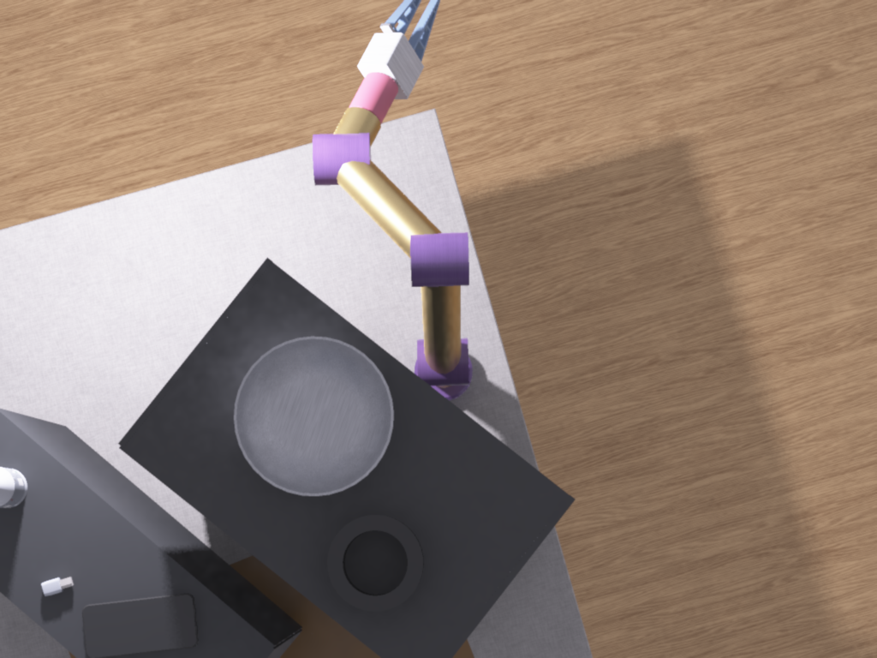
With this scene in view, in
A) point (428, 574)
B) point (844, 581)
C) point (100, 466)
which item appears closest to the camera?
point (428, 574)

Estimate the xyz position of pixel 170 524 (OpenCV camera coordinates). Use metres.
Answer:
(-0.399, 0.291, 2.934)

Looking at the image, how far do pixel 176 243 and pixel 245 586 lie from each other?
0.557 m

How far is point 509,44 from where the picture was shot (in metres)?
3.930

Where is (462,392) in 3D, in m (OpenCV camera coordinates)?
(0.036, 0.099, 3.047)

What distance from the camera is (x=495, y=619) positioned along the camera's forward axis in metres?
3.043

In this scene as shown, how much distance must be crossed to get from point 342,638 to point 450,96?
129.8 centimetres

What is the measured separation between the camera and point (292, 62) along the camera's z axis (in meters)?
3.928

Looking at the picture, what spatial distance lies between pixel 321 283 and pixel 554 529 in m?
0.530

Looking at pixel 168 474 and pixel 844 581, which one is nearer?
pixel 168 474

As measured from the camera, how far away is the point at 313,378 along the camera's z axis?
2.367m

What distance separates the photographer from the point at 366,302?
121.83 inches

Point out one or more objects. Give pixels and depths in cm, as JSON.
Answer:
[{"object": "bowl", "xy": [313, 415], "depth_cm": 236.3}]

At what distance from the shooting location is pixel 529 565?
10.011 feet

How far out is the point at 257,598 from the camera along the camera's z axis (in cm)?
292.1

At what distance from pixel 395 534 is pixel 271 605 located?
729mm

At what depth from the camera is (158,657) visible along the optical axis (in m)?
2.557

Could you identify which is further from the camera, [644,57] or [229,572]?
[644,57]
